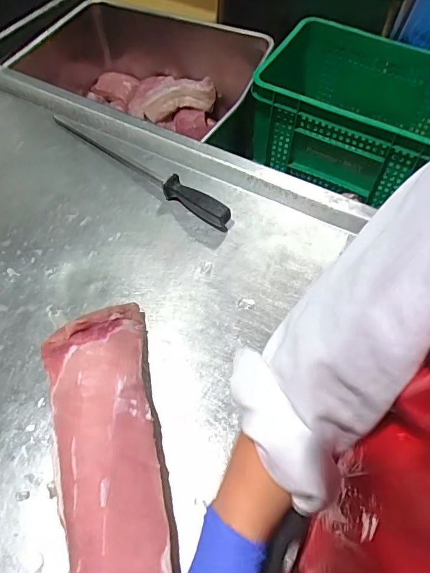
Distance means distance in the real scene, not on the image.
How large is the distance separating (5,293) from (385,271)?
0.56 meters

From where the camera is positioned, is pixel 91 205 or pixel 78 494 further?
pixel 91 205

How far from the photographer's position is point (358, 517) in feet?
1.02

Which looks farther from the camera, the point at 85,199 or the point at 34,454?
the point at 85,199

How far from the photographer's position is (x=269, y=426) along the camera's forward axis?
0.30m

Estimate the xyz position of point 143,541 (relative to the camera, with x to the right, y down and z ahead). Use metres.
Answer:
(-0.071, 0.253, 0.419)

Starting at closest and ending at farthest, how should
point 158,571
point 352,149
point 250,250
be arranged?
point 158,571 → point 250,250 → point 352,149

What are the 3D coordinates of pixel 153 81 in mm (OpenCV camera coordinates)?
(-212, -704, 1453)

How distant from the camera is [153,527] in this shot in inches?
16.93

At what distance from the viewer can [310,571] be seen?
37.2cm

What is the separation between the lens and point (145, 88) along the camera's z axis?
145.6cm

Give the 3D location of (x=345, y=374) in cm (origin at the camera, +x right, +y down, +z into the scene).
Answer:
(8.9, 6.0, 28.8)

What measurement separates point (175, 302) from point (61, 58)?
123.9cm

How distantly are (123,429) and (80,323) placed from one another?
14.1 centimetres

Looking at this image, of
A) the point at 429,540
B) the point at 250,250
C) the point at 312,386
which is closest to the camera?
the point at 429,540

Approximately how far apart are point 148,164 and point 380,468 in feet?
1.97

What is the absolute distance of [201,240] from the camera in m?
0.67

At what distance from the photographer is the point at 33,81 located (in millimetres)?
819

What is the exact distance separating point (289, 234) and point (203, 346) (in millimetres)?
233

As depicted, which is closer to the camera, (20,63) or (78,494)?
(78,494)

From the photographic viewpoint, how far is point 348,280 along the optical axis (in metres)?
0.29

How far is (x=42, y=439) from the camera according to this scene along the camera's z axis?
1.698 feet

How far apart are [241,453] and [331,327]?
4.85 inches
